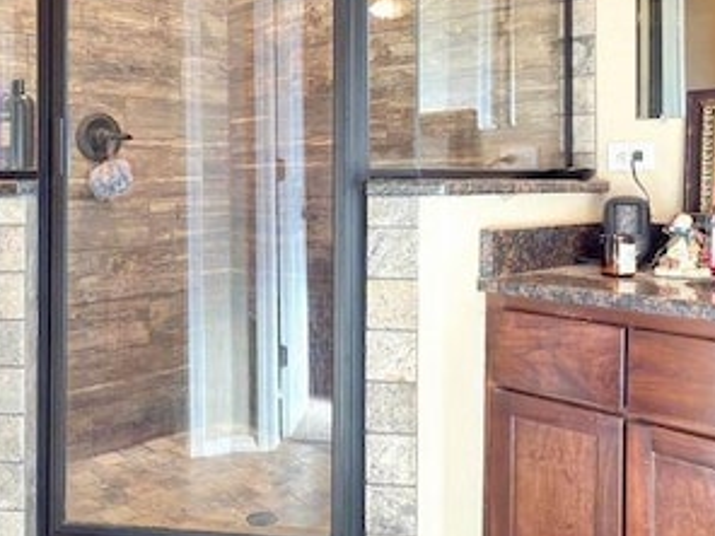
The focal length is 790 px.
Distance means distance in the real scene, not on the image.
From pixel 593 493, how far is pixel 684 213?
78cm

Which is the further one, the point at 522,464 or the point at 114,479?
the point at 114,479

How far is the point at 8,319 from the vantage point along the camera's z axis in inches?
73.4

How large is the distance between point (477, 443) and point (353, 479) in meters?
0.30

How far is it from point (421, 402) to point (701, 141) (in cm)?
101

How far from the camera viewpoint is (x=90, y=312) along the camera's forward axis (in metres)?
2.31

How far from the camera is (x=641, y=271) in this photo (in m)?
2.02

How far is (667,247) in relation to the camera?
202cm

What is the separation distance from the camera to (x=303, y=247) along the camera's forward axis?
2.51m

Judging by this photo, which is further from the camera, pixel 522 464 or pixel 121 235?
pixel 121 235

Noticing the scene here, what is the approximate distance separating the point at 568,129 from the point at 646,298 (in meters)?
0.82

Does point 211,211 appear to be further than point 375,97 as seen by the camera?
Yes

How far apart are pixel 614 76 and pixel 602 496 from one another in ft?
3.67

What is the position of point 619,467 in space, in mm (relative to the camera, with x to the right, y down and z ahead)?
(526, 391, 1712)

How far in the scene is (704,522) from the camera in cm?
162

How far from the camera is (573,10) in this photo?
225 centimetres

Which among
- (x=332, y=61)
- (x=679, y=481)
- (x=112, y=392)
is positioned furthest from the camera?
(x=112, y=392)

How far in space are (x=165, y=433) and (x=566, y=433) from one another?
1.47 metres

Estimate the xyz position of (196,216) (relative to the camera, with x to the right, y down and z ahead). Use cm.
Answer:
(-59, -20, 284)

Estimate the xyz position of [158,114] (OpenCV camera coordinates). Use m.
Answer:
(-0.70, -0.54, 2.65)

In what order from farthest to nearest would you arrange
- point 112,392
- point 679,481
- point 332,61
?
point 112,392 > point 332,61 > point 679,481

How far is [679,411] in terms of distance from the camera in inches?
63.5

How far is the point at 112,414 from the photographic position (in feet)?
8.22
